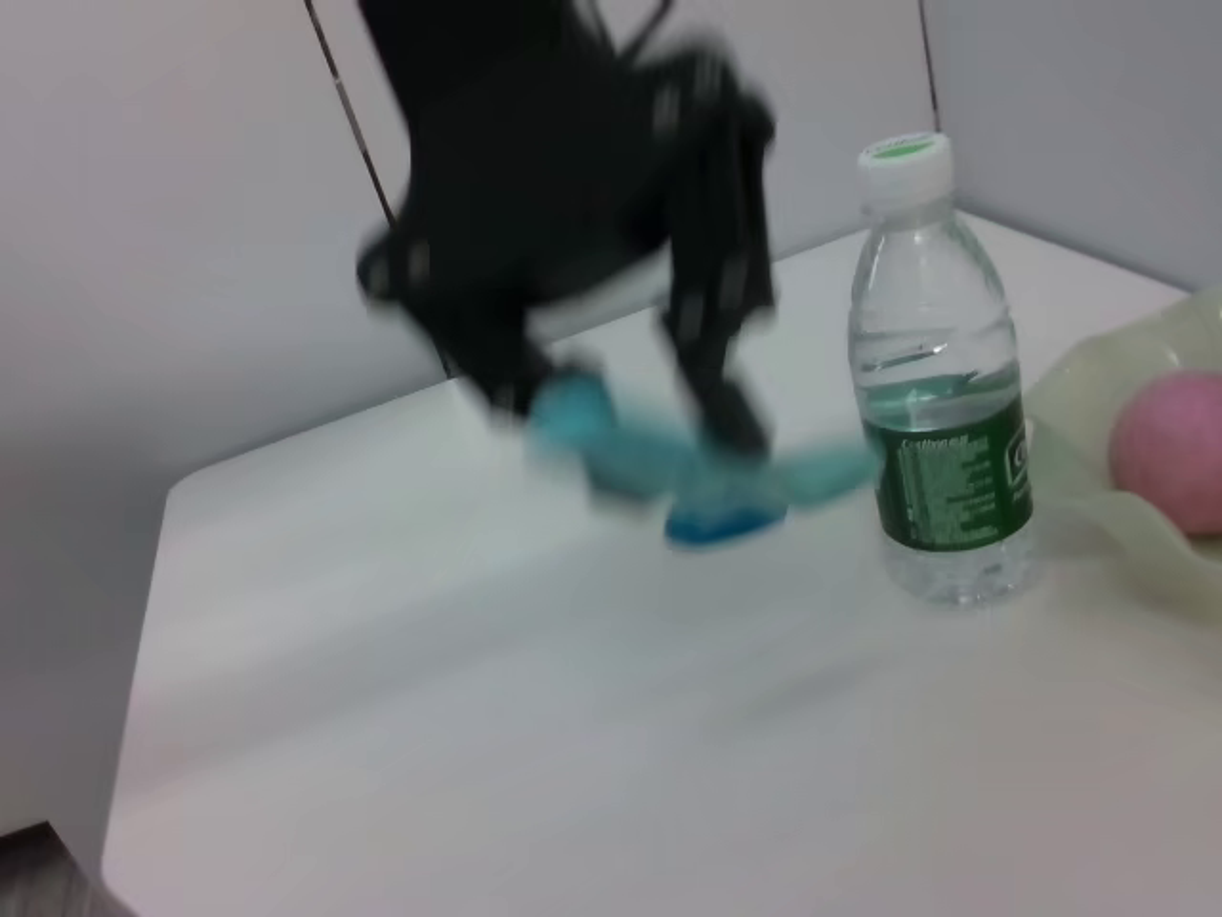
(1) How far should the jaws open to grab the bottle at <930, 329> in cm? Leave out the unit.
Solution: 5.7
(2) Range to the bottle at <930, 329> in cm? Leave out the unit.
Solution: 41.0
(3) What's the biggest dimension of the bottle at <930, 329> in cm? Leave out the unit.
Solution: 17.9
